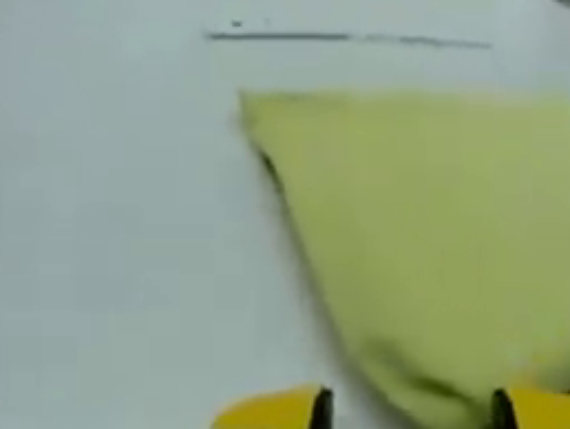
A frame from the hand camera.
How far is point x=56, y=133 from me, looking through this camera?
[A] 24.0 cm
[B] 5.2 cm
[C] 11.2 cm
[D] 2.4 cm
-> A
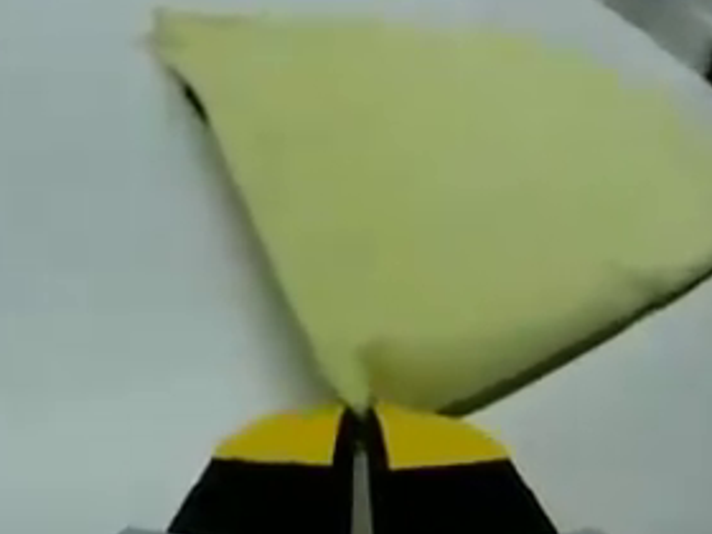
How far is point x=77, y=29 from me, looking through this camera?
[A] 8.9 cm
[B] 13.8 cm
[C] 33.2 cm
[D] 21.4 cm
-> D
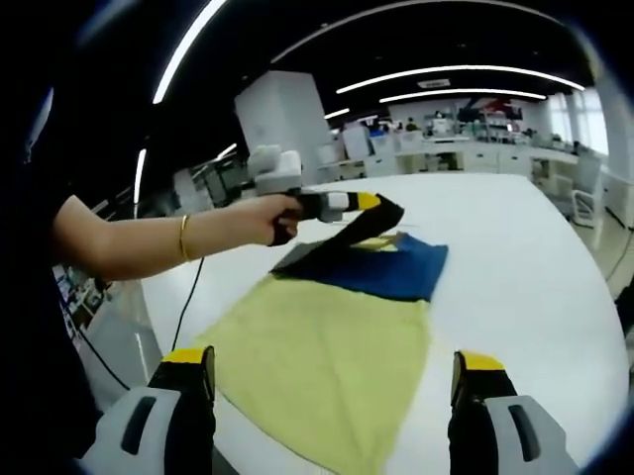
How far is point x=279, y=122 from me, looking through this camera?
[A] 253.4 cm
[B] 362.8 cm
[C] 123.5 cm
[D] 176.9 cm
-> A
